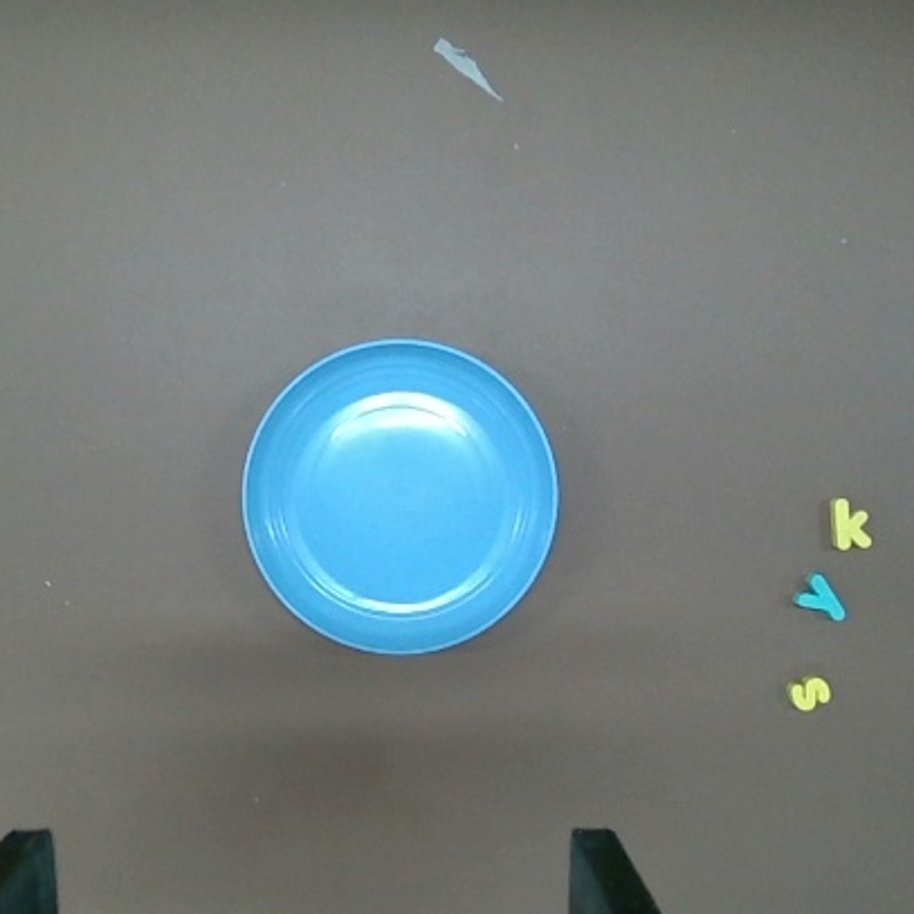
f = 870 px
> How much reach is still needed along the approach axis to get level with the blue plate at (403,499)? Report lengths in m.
0.405 metres
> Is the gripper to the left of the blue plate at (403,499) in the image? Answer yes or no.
yes
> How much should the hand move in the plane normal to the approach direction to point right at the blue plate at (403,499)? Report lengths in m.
right: 0.030 metres and up: 0.040 metres
